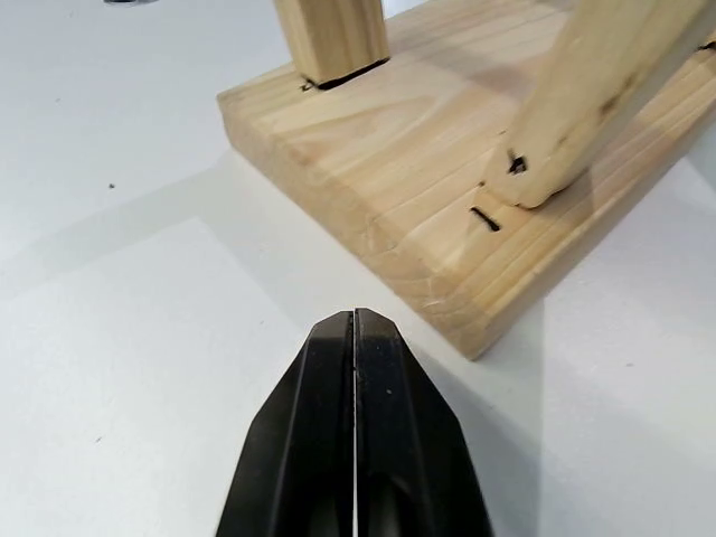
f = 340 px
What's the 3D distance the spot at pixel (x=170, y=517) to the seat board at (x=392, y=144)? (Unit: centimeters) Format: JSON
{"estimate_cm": 13.0}
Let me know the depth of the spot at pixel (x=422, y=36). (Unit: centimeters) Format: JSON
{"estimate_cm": 16.3}
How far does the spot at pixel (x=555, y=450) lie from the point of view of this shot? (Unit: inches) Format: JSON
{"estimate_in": 3.6}
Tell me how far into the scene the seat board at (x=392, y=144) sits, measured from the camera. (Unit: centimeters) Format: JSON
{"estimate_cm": 12.1}
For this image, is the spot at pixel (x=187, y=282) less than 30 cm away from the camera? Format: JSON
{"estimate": true}
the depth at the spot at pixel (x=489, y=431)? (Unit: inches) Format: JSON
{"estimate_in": 3.7}
